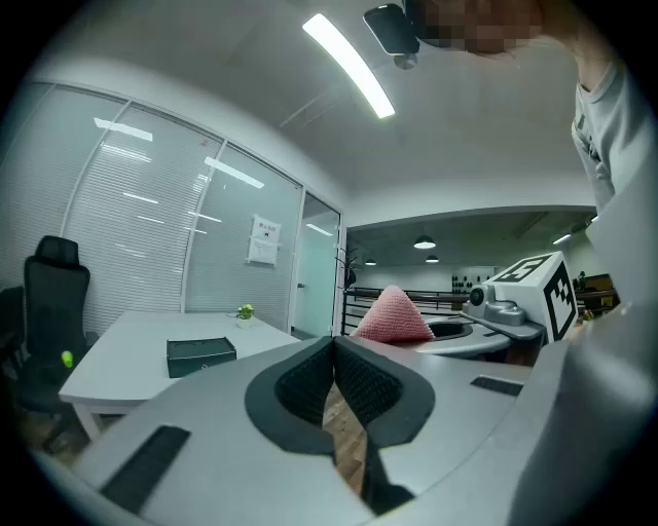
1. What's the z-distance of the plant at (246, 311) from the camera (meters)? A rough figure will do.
Estimated at 0.9 meters.
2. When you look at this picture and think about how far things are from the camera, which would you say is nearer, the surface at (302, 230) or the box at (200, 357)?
The box at (200, 357) is nearer the lens.
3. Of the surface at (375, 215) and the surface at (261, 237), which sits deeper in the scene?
The surface at (375, 215) is further away.
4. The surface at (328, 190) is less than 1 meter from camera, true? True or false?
false
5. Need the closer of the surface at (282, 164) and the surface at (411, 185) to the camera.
Pretty sure it's the surface at (282, 164).
